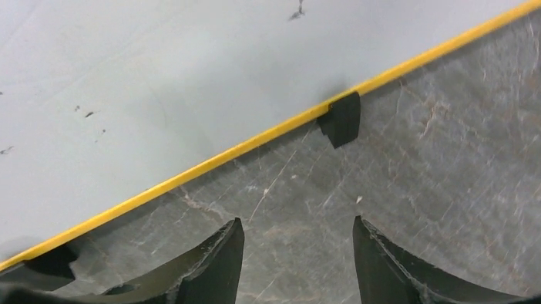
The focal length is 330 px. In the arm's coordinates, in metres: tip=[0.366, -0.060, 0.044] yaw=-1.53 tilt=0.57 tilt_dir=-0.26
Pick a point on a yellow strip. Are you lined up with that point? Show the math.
Yellow strip: at (74, 233)
Spot straight below the gripper: (285, 194)
Error right in the picture ~ -0.097 m
Error up in the picture ~ -0.002 m
Picture right, in the arm's axes = (cos(yaw), sin(yaw)) = (cos(-1.53), sin(-1.53)) = (0.041, -0.999)
Picture up, in the arm's axes = (-sin(yaw), cos(yaw)) = (0.999, 0.041)
Move = error right * picture right + error up * picture up = -0.097 * (0.041, -0.999) + (-0.002) * (0.999, 0.041) = (-0.006, 0.097) m
Goal = tip + move = (0.366, -0.060) + (-0.006, 0.097) = (0.360, 0.037) m
Distance to move = sqrt((-0.006)**2 + 0.097**2) = 0.097 m
Lined up (within 0.02 m)? 0.097 >= 0.02, so no
